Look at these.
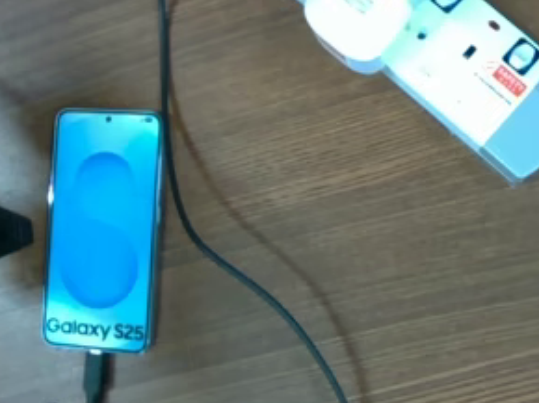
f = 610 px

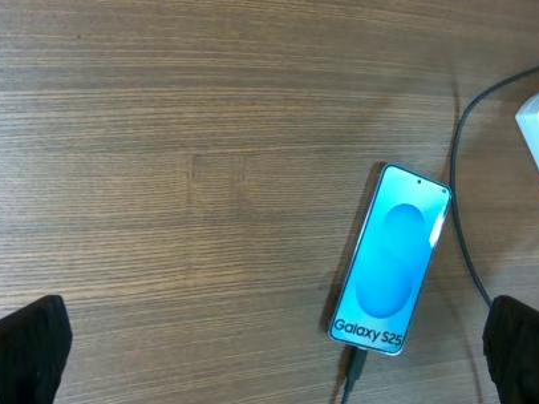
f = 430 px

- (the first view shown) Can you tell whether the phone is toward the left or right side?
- Left
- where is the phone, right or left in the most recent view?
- Right
